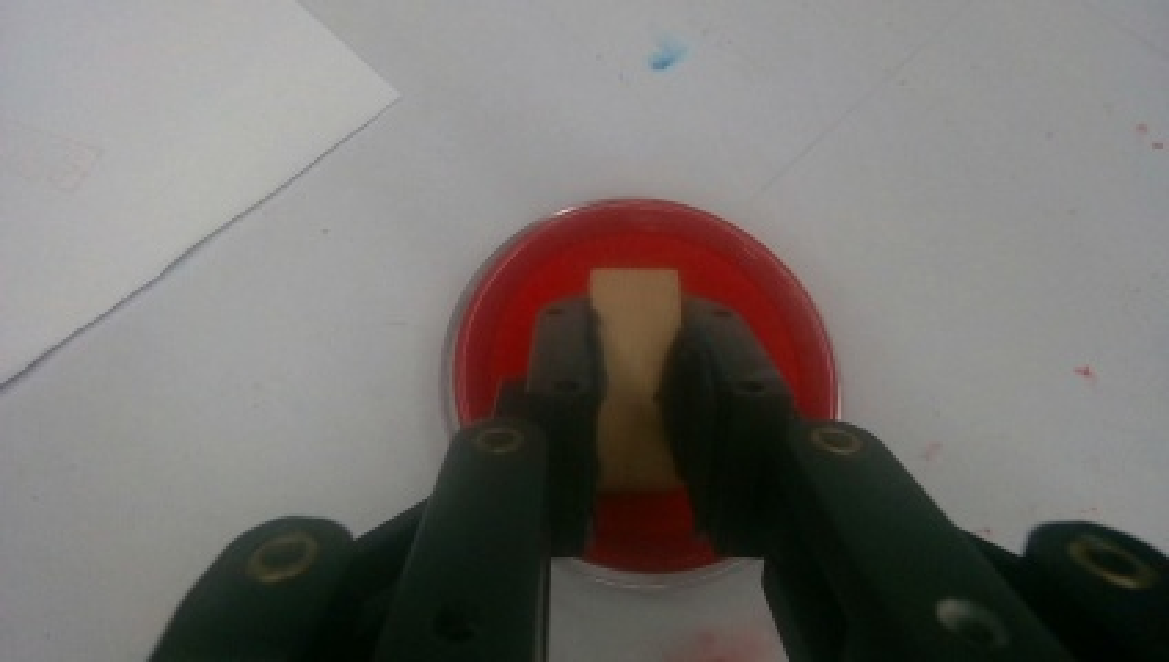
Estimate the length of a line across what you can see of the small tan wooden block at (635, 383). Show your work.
Physical span ≈ 3.6 cm
Edges: (635, 271), (635, 489)
Span in the image = 489 - 271 = 218 px
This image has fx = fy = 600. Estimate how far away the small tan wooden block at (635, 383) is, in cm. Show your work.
Depth = focal length * physical span / span in the image = 600 * 3.6 / 218 = 9.9 cm
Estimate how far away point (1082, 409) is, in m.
0.14
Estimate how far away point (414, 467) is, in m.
0.12
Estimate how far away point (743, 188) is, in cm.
15.2
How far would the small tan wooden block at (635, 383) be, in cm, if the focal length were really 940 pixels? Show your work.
Depth = focal length * physical span / span in the image = 940 * 3.6 / 218 = 15.5 cm
